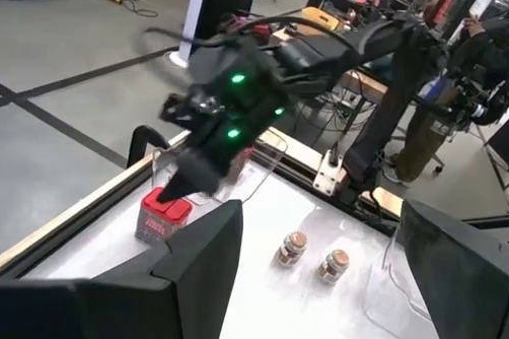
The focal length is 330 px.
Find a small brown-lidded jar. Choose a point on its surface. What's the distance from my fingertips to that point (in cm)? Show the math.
Where the fingertips would meet: pixel (325, 216), depth ≈ 11.0 cm
Small brown-lidded jar: pixel (294, 246), depth ≈ 56.4 cm
Forward = object depth - fingertip depth = 56.4 - 11.0 = 45.4 cm
Right of the fingertips ≈ -1.1 cm
Down from the fingertips ≈ 13.0 cm
Total distance = √(forward² + right² + down²) = √(45.4² + (-1.1)² + 13.0²) = 47.2 cm
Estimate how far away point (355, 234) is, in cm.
72.3
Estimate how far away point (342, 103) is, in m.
2.854
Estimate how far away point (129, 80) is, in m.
2.338
